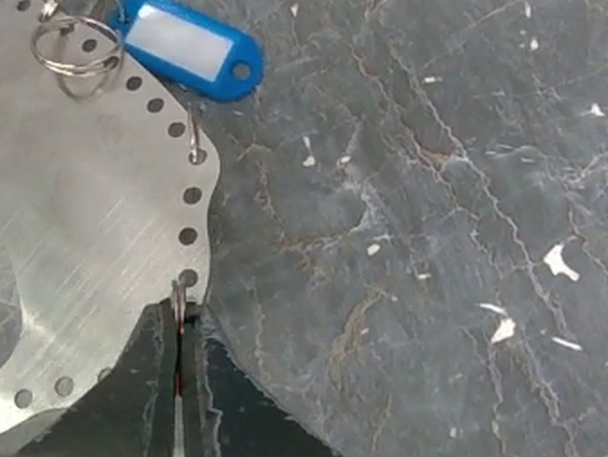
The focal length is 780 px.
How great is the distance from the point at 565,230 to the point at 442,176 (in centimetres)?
3.7

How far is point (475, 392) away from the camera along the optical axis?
224 millimetres

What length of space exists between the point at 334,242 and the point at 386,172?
0.084ft

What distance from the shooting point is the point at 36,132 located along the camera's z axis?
0.20 metres

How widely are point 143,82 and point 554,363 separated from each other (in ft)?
0.45

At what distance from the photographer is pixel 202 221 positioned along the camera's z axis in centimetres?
19.1

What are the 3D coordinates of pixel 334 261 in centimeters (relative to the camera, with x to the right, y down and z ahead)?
(0.8, 0.9, 22.7)

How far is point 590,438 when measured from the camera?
225 millimetres

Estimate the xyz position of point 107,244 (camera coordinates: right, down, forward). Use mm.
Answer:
(-51, 4, 195)

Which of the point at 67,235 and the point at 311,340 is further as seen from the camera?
the point at 311,340

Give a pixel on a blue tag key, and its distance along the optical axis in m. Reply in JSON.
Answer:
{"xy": [193, 46], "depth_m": 0.230}

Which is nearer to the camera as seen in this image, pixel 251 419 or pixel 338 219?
pixel 251 419

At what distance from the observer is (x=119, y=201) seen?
0.20 meters

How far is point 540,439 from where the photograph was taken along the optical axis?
224mm

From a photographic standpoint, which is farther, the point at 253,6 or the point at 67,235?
the point at 253,6

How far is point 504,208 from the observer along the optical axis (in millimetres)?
233

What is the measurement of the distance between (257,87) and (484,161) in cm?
6.9

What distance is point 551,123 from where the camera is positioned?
23.8 cm
